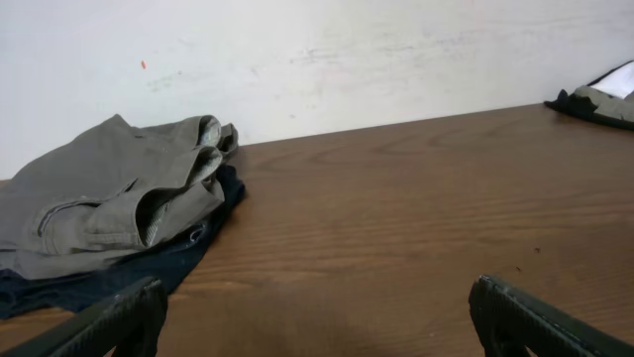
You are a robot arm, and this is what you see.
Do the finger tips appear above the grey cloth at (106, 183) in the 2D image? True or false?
False
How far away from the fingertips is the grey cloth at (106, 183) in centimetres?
40.0 centimeters
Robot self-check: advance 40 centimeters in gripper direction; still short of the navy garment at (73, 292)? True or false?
False
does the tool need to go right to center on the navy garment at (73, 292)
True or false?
False
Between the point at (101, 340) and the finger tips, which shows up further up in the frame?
The finger tips
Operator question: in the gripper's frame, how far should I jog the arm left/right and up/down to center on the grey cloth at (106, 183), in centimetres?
Left 26.4 centimeters, down 10.7 centimeters
